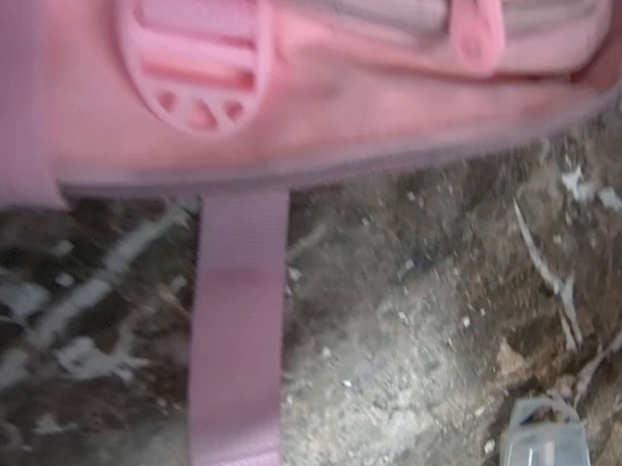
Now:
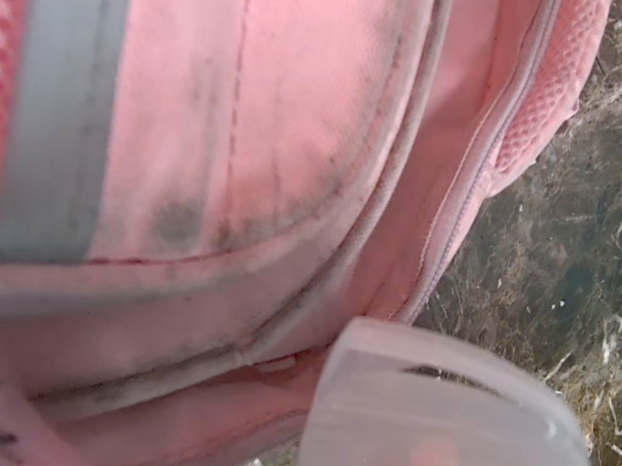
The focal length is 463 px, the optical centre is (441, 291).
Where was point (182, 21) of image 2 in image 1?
out of view
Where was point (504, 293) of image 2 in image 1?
out of view
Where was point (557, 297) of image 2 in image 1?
out of view
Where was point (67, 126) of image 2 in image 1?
out of view
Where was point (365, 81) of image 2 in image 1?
out of view
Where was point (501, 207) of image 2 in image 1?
out of view
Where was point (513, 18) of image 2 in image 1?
out of view
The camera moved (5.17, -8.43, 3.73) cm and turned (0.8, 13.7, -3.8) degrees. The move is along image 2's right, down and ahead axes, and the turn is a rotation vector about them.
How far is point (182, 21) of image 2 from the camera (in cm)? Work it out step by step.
Match in image 1: out of view, so can't triangulate
Depth ≈ 6.4 cm
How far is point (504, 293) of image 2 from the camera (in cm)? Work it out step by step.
Match in image 1: out of view, so can't triangulate
Depth ≈ 23.4 cm
